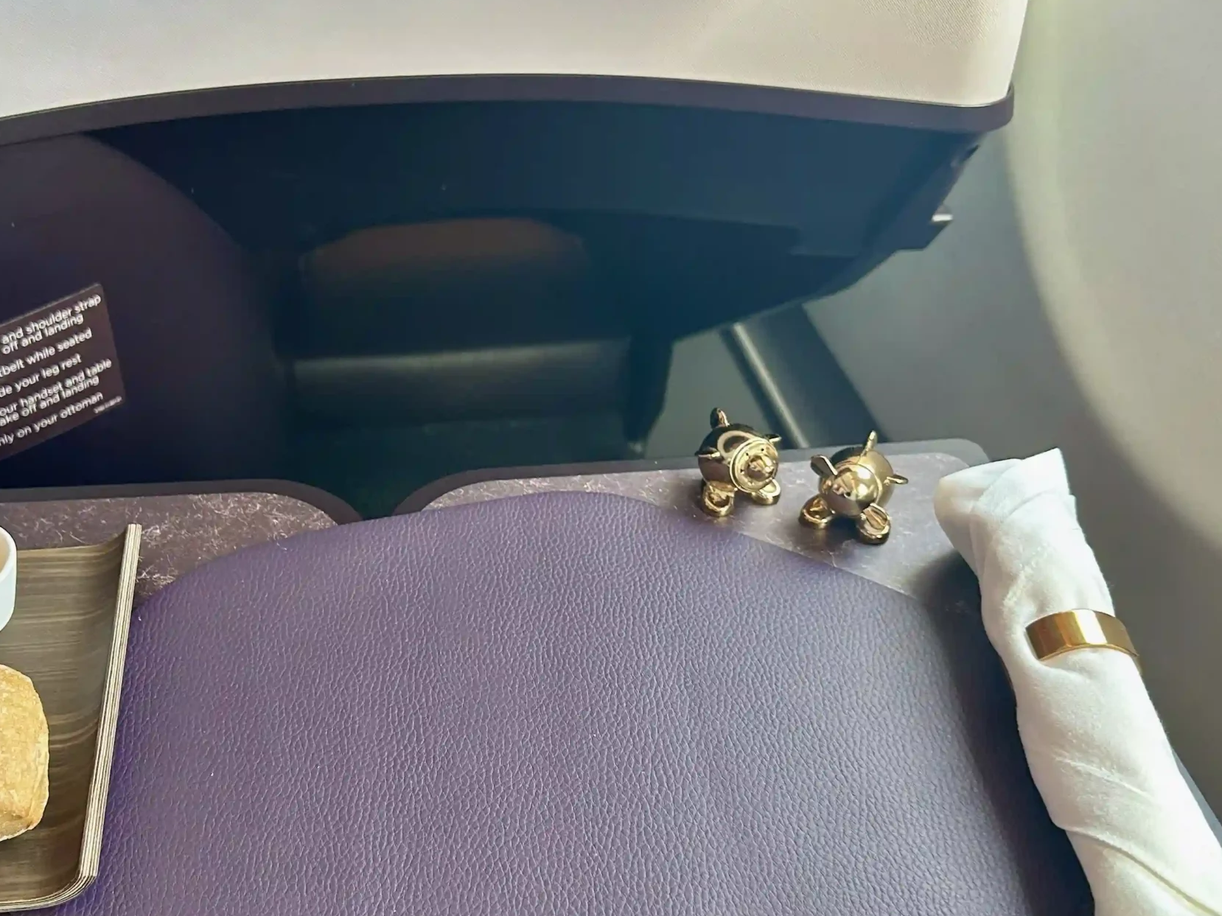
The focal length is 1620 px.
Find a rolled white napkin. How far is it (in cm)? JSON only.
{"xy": [1104, 757], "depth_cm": 60.6}
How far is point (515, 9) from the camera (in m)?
0.736
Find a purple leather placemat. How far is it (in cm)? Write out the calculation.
Position in the image: (566, 782)
Opposite edges: (121, 767), (1034, 797)
Span in the image = √((1034 − 121)² + (797 − 767)²) = 913 px
True span ≈ 35.5 cm
Depth = focal length × true span / span in the image = 1620 × 35.5 / 913 = 63.0 cm
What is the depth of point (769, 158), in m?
0.816
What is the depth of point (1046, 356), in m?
0.943
